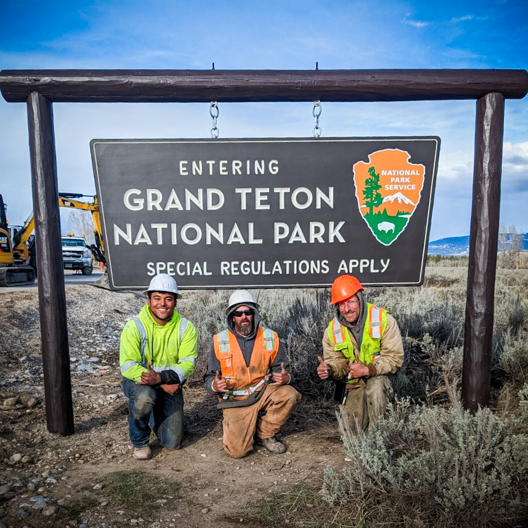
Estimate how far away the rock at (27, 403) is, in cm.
502.0
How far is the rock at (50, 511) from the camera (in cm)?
298.6
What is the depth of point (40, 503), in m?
3.072
